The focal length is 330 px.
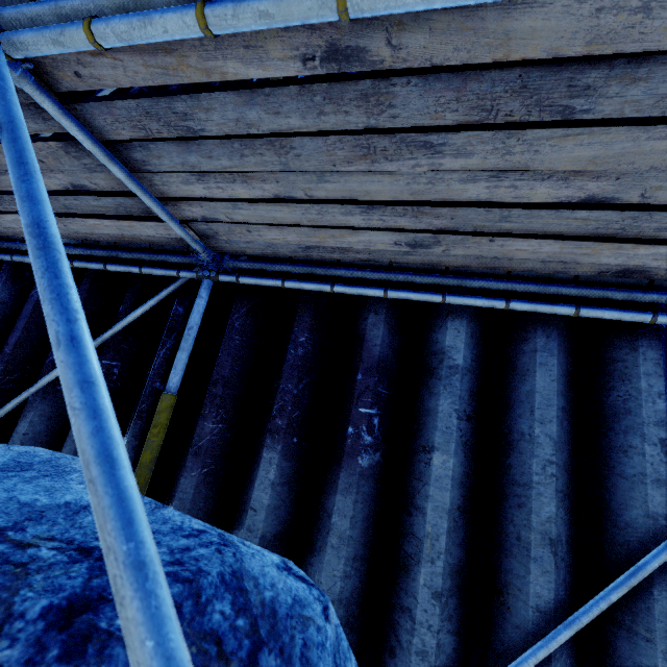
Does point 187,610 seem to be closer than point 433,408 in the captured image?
Yes

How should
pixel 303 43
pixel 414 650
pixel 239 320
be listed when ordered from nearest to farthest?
1. pixel 303 43
2. pixel 414 650
3. pixel 239 320

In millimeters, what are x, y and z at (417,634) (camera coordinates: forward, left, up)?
(1632, -411, -1471)

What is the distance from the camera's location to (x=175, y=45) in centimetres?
104

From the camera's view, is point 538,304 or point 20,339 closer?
point 538,304

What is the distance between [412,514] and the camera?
186cm

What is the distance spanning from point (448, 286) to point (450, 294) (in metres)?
0.20

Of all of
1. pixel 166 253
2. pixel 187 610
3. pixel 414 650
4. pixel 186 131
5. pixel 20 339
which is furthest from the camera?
pixel 20 339

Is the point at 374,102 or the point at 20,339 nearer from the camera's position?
the point at 374,102

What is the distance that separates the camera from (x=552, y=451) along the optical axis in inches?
69.1

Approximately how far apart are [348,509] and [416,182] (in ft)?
5.59

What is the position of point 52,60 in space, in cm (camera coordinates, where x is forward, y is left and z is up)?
(118, 100, 97)

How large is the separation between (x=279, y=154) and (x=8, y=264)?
130 inches

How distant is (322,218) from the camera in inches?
69.1

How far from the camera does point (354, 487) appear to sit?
1899 mm

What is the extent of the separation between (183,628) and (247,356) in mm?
1948

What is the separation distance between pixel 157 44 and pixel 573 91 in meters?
1.27

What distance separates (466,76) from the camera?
97 cm

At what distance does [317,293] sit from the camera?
2.35m

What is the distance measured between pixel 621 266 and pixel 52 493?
2.39 metres

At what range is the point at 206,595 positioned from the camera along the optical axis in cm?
54

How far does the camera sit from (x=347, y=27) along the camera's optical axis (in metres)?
0.90

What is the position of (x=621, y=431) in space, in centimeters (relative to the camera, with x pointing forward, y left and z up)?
(177, -153, -52)
